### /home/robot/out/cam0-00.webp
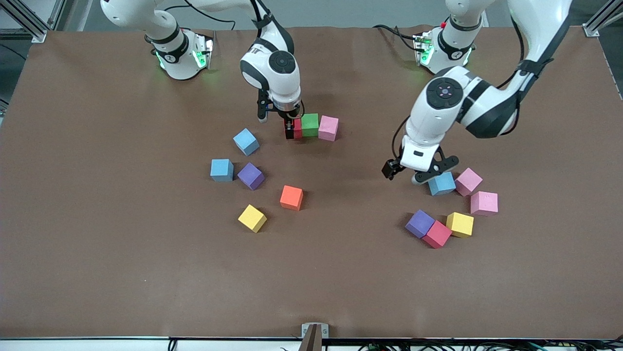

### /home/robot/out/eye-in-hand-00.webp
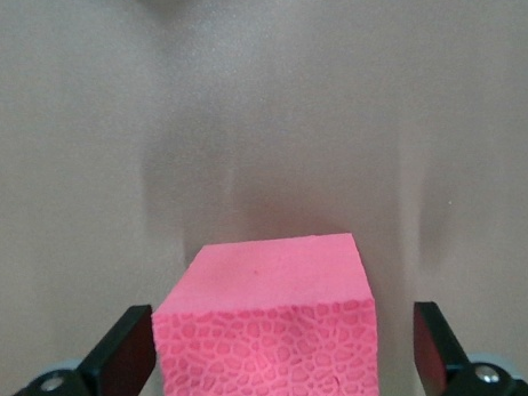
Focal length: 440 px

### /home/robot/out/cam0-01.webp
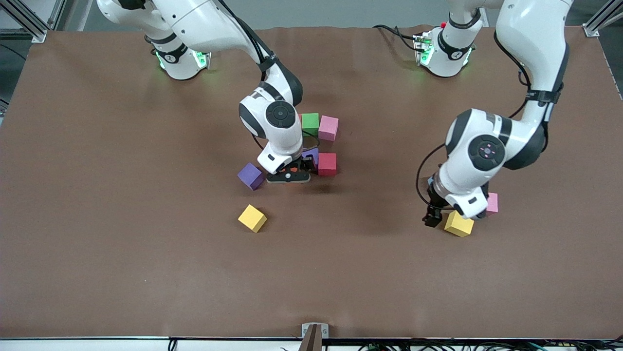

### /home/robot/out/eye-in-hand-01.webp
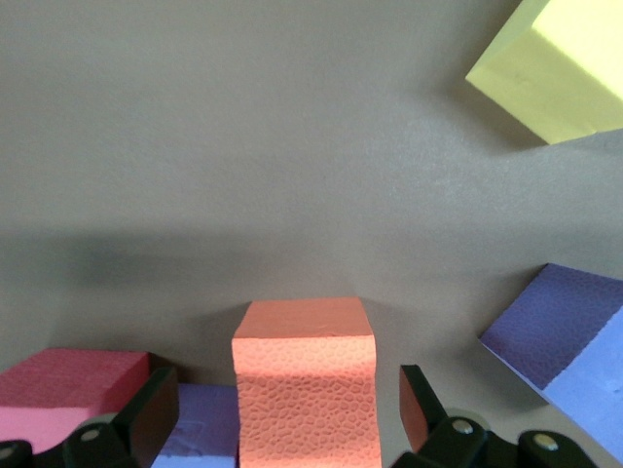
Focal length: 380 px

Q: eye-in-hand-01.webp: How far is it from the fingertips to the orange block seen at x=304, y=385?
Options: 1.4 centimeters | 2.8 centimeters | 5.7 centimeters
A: 1.4 centimeters
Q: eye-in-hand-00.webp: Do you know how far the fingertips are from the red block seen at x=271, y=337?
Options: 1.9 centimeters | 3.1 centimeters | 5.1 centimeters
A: 5.1 centimeters
